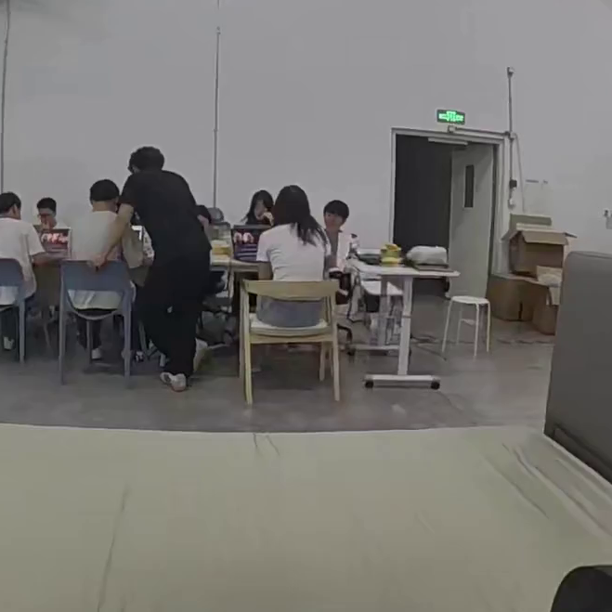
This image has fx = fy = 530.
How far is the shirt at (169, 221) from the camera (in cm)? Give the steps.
Physical size ≈ 57.9 cm
Endpoints: (145, 172), (189, 260)
Size in pixels = sqrt((189 - 145)^2 + (260 - 172)^2) = 98 px
Depth = focal length * physical size / size in pixels = 530 * 57.9 / 98 = 313.1 cm
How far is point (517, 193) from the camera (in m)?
6.03
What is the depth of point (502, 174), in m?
5.99
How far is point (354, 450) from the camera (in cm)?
125.9
